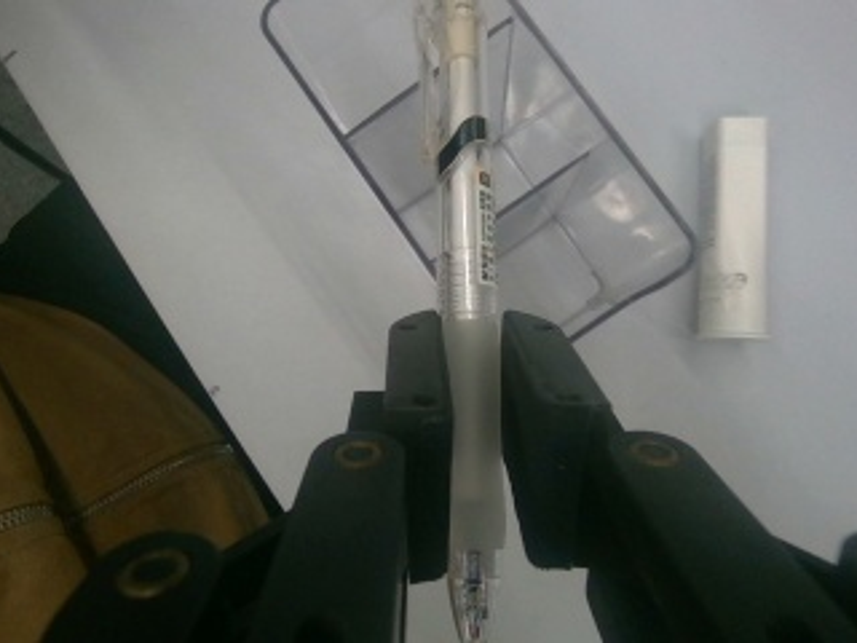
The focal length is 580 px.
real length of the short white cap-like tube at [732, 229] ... 88 mm
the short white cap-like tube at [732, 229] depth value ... 224 mm
